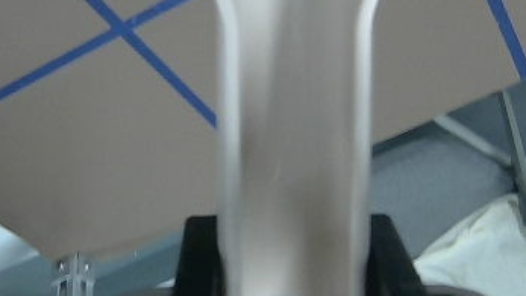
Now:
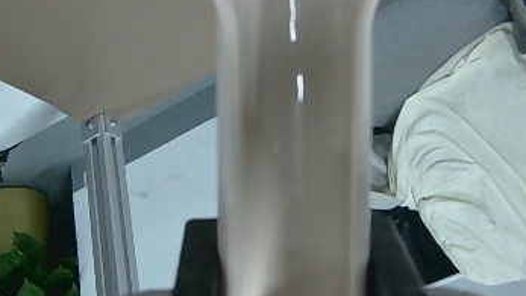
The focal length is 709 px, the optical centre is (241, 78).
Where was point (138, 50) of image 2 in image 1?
[121, 190]
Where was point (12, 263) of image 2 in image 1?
out of view
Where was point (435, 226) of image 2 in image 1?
out of view
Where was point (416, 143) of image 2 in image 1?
out of view
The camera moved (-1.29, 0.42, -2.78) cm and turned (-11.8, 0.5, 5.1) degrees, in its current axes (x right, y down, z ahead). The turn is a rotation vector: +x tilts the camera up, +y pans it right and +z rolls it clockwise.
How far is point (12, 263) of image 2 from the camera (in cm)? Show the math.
In image 1: out of view, so can't triangulate
Depth by eye ≈ 203.6 cm
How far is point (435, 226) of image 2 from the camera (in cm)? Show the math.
In image 1: out of view, so can't triangulate
Depth by eye ≈ 166.4 cm
